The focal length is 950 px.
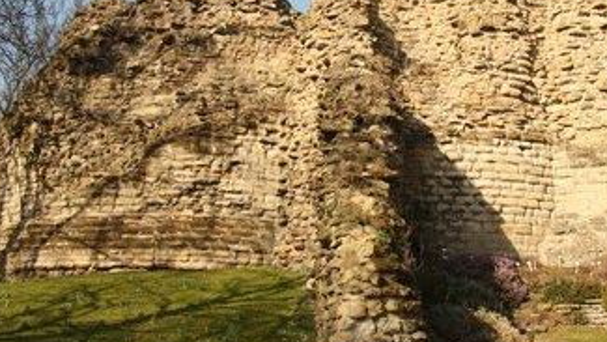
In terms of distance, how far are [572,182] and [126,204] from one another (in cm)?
1015

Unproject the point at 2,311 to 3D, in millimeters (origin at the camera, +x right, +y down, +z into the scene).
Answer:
(-5253, 2457, 17001)

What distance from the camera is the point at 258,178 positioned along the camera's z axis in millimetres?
22506

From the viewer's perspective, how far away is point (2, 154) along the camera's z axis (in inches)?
1002

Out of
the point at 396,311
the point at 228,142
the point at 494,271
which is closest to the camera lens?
the point at 396,311

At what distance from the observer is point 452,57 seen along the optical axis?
71.9 feet

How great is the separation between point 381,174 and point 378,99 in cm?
297

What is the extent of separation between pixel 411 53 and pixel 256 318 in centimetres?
868

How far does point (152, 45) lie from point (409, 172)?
298 inches

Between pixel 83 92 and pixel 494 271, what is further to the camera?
pixel 83 92

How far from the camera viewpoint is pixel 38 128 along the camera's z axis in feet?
78.5

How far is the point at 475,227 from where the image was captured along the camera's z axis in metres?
20.5

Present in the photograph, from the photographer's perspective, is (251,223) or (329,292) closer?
(329,292)

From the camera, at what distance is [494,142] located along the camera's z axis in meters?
21.0

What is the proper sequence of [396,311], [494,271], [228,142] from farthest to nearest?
1. [228,142]
2. [494,271]
3. [396,311]

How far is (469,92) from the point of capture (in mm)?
21441

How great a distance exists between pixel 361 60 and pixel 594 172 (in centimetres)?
573

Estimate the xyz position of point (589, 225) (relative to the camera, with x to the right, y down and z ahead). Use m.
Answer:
(6.19, 1.17, 20.33)

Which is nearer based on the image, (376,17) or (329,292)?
(329,292)

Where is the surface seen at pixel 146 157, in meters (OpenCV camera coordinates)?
(-3.65, -0.30, 22.59)

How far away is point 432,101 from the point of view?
71.0ft

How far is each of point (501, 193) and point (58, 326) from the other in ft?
32.4

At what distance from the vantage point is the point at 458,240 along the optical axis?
20390 mm
